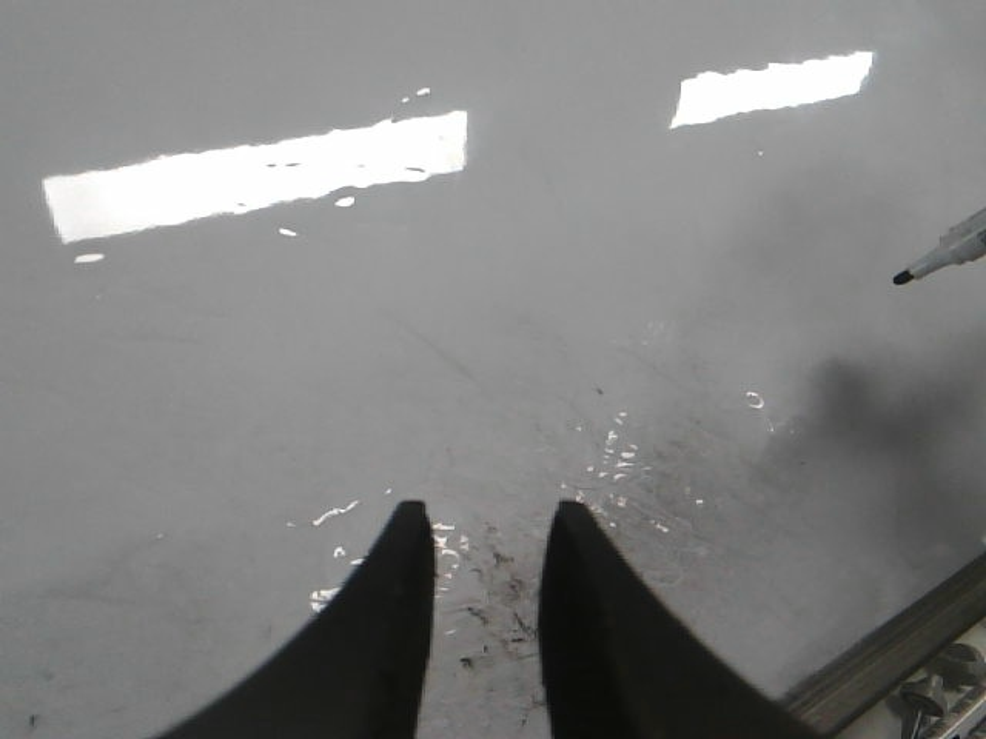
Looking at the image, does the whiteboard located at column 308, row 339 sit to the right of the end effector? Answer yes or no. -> no
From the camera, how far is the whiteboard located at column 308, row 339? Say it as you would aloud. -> twenty-one centimetres
